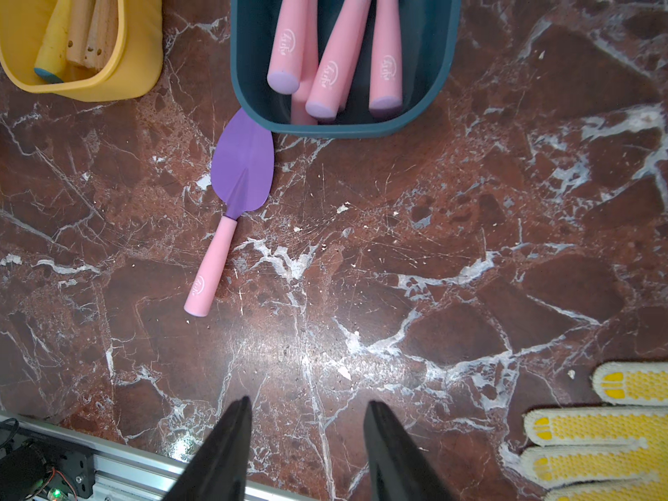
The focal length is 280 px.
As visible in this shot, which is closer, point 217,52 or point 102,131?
point 217,52

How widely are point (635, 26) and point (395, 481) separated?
0.339m

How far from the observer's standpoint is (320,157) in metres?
0.282

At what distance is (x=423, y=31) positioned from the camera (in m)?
0.250

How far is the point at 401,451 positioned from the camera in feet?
0.232

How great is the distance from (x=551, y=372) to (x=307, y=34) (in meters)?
0.347

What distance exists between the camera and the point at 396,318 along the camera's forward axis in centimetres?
28.7

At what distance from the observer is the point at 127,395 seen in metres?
0.354

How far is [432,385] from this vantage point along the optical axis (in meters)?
0.288

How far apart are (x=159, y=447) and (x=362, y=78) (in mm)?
481

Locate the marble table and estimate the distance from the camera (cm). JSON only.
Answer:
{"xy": [435, 282], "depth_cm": 27.8}

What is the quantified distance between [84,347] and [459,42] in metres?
0.550

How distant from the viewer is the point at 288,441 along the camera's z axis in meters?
0.321

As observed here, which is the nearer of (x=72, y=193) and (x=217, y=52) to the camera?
(x=217, y=52)

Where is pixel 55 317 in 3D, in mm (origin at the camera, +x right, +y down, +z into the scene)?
(-398, 88, 361)

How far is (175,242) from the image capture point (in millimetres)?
318

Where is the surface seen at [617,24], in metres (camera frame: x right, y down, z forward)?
(0.212, -0.160, 0.237)

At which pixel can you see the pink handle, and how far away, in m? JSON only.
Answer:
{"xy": [209, 264], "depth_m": 0.283}

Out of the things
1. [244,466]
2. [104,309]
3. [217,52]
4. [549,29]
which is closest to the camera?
[244,466]
